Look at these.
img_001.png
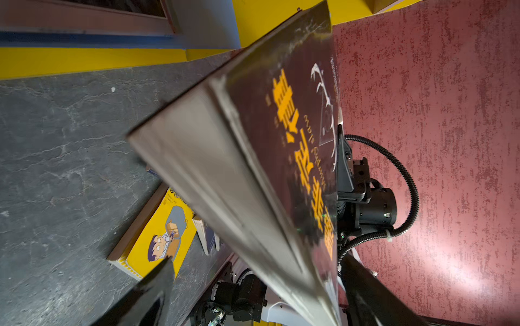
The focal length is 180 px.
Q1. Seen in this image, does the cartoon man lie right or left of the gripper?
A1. left

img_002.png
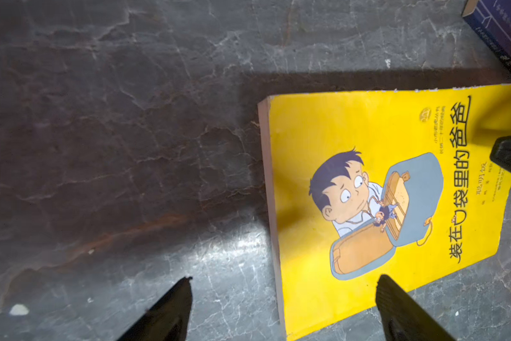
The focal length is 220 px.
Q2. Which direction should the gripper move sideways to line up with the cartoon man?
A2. right

